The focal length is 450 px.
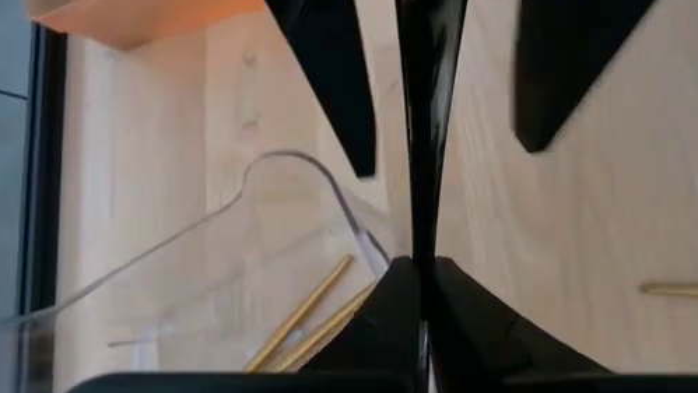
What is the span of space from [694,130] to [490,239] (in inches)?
4.60

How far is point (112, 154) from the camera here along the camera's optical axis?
1.278 ft

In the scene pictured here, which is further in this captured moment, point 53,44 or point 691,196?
point 53,44

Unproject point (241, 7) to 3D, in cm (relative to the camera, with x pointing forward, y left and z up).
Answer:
(35.1, 8.1, 14.3)

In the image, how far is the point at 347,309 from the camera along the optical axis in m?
0.28

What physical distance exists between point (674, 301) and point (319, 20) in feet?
0.74

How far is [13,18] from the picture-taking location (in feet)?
6.53

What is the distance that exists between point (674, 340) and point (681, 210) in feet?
0.21

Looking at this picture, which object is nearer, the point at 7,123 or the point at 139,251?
the point at 139,251

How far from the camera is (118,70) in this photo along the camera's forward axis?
1.322 ft

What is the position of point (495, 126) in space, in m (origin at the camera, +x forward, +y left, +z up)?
(0.260, -0.086, 0.041)

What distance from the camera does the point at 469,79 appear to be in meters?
0.27

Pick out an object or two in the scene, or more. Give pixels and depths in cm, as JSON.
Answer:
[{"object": "dark spoon", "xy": [421, 116], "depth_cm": 8.7}]

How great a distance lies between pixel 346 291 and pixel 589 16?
0.769 ft

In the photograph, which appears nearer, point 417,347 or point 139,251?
point 417,347

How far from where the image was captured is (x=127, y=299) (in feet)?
1.17

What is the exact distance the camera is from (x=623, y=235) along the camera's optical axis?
8.78 inches

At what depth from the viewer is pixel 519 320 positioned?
0.230ft
